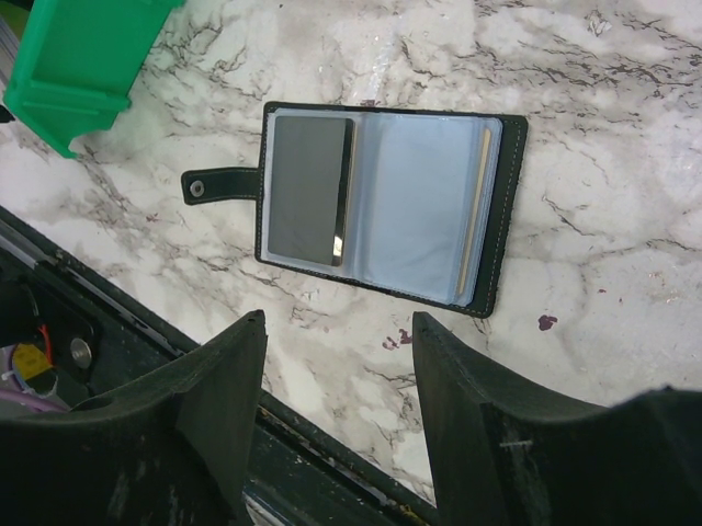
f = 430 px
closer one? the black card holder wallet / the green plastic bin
the black card holder wallet
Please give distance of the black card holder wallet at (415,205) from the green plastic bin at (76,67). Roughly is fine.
242 mm
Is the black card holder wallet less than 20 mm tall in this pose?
no
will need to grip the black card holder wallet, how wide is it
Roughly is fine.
101 mm
